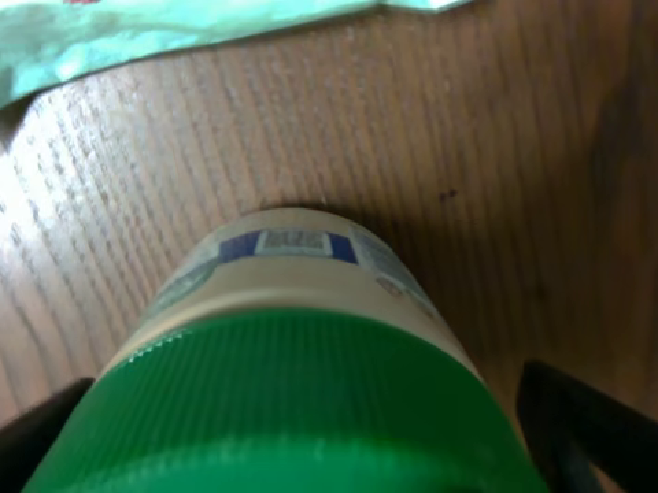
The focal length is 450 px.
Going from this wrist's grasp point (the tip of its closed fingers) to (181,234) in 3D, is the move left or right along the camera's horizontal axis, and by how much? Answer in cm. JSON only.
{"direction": "left", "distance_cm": 3.2}

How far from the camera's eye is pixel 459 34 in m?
0.10

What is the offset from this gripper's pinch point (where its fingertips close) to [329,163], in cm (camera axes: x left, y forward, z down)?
(-0.6, 1.6, -5.5)

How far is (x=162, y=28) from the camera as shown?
0.09m

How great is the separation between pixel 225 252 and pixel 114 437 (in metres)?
0.04

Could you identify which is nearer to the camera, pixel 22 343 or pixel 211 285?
pixel 211 285

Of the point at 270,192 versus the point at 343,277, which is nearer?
the point at 343,277

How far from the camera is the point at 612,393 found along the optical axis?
0.14 meters

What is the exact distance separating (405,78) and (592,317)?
8.5 cm

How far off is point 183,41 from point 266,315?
6.5cm

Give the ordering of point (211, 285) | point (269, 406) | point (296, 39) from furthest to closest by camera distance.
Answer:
point (296, 39), point (211, 285), point (269, 406)

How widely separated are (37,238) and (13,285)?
1.6 centimetres

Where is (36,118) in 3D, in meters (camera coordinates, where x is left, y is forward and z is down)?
(0.071, 0.102, -0.031)

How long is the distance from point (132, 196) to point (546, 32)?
0.11 m

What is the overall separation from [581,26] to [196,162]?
97 mm

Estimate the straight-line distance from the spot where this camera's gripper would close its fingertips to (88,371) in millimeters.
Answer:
69

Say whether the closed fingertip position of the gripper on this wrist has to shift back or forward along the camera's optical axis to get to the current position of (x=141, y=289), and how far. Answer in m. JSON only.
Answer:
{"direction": "forward", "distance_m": 0.022}

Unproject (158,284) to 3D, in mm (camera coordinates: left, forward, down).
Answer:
(46, 117, 10)

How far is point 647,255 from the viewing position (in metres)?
0.12

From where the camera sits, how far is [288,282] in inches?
2.95

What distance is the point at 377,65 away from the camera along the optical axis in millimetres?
105

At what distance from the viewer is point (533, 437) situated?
0.278 ft

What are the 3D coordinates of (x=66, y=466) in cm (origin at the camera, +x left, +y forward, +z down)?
(3.0, 4.9, 2.6)

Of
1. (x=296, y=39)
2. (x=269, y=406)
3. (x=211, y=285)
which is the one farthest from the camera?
(x=296, y=39)

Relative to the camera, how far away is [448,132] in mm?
111

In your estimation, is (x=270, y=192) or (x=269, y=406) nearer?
(x=269, y=406)

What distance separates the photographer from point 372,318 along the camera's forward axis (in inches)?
2.74
